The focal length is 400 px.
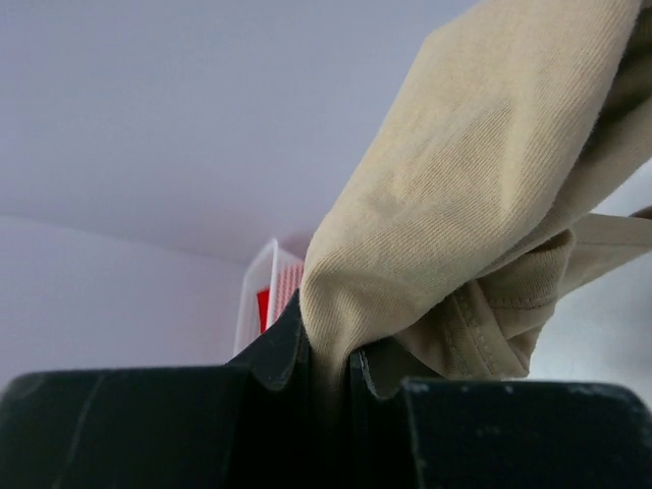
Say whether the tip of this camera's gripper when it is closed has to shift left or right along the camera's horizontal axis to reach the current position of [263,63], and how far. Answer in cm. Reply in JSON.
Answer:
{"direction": "left", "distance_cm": 7.6}

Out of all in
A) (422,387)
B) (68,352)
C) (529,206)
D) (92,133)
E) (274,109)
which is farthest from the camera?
(68,352)

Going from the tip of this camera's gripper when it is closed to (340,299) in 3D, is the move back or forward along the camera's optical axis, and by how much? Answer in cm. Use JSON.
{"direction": "back", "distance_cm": 6.1}

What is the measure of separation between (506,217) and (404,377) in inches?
2.37

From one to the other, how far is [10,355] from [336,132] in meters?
0.75

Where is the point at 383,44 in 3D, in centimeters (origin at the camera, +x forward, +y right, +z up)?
(41.0, 5.1, 21.3)

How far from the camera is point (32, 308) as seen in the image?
0.80 m

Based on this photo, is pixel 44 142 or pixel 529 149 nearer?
pixel 529 149

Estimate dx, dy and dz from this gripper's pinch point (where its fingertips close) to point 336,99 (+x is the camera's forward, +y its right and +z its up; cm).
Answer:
(33.4, 0.4, 20.1)

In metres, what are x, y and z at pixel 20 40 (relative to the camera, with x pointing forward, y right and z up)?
(0.419, -0.331, 0.222)

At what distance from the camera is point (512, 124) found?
0.284 feet

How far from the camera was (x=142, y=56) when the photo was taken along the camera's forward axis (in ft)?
1.42

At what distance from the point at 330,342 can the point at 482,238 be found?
39 millimetres

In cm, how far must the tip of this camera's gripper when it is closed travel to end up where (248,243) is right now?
76.6

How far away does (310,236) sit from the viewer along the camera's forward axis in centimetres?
84.3

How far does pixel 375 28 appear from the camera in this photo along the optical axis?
393mm

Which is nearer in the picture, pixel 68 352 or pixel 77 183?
pixel 77 183

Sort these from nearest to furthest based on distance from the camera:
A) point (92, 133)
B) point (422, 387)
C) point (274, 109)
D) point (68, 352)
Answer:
1. point (422, 387)
2. point (274, 109)
3. point (92, 133)
4. point (68, 352)

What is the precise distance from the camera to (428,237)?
86 millimetres

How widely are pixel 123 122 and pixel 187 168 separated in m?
0.12

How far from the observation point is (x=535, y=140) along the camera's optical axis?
0.08m

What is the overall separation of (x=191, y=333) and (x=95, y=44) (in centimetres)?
65.1

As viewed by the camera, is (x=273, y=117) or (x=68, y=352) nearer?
(x=273, y=117)

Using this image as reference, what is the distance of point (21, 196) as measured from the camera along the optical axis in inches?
28.53

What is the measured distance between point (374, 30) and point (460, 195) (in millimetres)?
371

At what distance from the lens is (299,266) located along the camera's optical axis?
82.2cm

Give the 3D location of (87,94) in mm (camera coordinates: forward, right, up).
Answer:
(486, -304, 192)
